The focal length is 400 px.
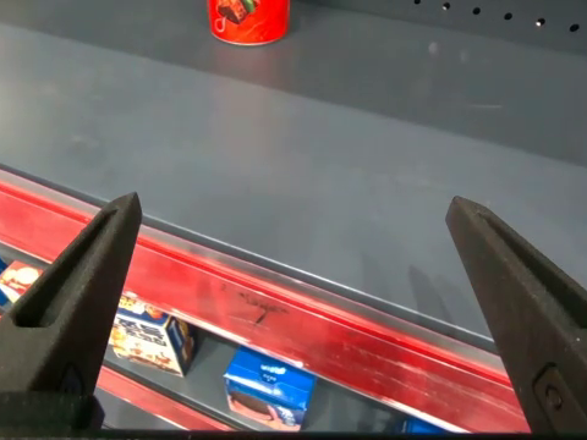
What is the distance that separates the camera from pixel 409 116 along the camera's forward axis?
24.2cm

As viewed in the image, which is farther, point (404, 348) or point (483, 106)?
point (483, 106)

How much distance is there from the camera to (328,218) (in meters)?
0.192

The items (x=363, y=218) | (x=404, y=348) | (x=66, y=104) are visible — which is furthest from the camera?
(x=66, y=104)

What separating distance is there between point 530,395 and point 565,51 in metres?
0.320

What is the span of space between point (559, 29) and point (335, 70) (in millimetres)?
188

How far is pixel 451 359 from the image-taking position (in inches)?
6.18

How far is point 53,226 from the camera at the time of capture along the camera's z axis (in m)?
0.192

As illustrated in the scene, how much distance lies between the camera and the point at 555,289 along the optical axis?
0.090 m

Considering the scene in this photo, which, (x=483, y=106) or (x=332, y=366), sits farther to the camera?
(x=483, y=106)

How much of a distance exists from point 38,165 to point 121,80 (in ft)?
0.275

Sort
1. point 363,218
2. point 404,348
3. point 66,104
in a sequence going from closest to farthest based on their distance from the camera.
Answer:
1. point 404,348
2. point 363,218
3. point 66,104

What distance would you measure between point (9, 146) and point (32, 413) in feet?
0.659

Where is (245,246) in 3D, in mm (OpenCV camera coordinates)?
(-22, 12, 179)

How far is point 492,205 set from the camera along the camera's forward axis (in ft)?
0.662

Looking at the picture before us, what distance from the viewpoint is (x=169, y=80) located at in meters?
0.255

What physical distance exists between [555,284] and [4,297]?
2.199ft

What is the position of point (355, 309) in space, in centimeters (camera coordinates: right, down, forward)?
(2.5, 3.6, 16.4)

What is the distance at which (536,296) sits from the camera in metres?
0.087

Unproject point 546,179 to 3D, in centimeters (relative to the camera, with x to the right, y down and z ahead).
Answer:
(13.0, -2.1, 21.5)

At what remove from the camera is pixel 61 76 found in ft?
0.817

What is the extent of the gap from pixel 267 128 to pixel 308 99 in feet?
0.125

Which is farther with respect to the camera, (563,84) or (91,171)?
(563,84)
